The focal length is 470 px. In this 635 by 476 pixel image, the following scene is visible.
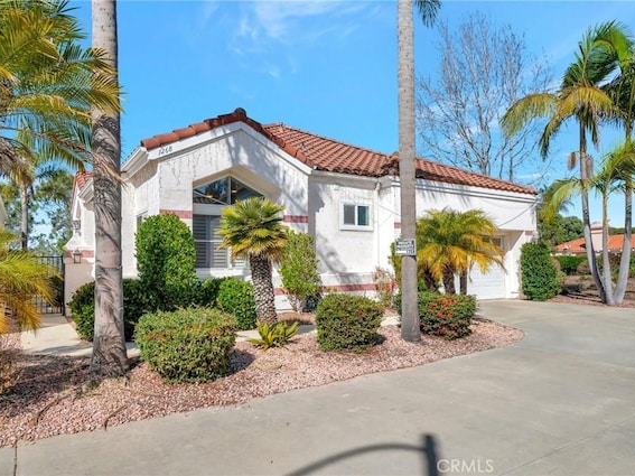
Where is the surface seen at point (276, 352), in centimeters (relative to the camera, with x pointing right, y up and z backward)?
(-73, -202, -822)

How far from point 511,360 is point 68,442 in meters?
7.27

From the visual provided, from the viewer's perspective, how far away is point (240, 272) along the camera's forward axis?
12.7 m

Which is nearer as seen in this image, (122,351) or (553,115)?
(122,351)

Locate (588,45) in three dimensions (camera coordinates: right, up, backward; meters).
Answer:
(9.33, 6.64, -16.20)

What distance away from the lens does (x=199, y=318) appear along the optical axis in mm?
6666

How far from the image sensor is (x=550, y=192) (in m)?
18.4

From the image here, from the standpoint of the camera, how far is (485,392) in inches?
260

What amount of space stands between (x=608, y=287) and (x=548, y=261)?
2236mm

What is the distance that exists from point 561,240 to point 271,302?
64600 mm

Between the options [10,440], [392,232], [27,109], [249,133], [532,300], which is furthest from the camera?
[532,300]

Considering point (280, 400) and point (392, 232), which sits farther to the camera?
point (392, 232)

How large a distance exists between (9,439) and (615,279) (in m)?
25.9

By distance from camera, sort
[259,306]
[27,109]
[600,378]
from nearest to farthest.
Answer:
[27,109], [600,378], [259,306]

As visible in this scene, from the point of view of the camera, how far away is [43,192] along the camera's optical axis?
32.4 metres

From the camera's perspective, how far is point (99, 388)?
242 inches

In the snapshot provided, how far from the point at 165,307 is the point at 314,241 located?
5153 mm

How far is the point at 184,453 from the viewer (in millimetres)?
4524

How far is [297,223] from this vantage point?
43.7ft

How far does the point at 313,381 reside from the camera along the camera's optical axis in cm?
702

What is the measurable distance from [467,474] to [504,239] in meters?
16.8

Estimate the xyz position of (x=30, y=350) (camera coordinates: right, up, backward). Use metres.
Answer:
(-5.43, -2.12, -8.71)

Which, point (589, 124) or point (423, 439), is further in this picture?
point (589, 124)
